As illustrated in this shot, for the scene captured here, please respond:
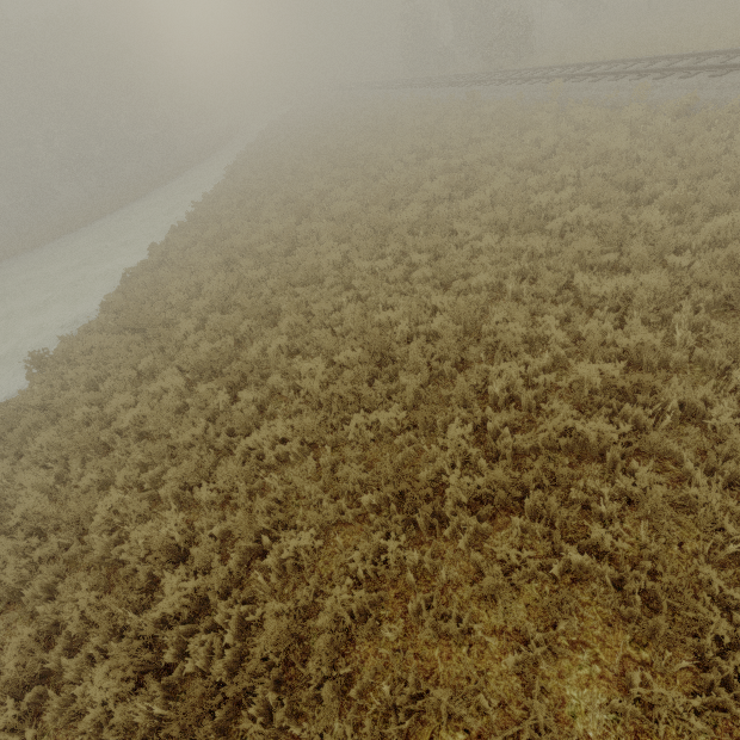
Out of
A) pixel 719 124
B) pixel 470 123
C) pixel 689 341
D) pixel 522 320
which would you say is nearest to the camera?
pixel 689 341

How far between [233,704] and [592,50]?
107ft

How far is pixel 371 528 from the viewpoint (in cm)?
507

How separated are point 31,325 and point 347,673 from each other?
21.0 metres

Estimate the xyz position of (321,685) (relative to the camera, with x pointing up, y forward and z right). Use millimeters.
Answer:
(-3295, 4027, -503)

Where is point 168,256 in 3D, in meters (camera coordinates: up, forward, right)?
(4.74, 15.87, -8.34)

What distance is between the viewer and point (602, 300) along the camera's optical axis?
6.74m

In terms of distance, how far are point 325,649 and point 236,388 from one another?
5428mm

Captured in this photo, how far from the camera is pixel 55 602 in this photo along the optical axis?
18.2ft

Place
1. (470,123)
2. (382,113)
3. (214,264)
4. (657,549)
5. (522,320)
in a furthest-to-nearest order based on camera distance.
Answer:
(382,113) → (470,123) → (214,264) → (522,320) → (657,549)

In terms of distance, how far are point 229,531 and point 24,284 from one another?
2787 cm

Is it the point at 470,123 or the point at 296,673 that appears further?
the point at 470,123

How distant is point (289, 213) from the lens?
16223mm

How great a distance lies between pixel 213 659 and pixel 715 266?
31.2 feet

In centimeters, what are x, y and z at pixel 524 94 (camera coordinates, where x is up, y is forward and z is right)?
(1336, 1835, 751)

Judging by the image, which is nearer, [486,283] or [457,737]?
[457,737]

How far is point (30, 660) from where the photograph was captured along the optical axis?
4890mm

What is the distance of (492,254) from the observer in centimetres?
894

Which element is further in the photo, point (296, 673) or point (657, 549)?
point (296, 673)

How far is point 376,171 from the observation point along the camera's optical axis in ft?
55.1

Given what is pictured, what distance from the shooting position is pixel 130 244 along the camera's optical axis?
23.9 metres
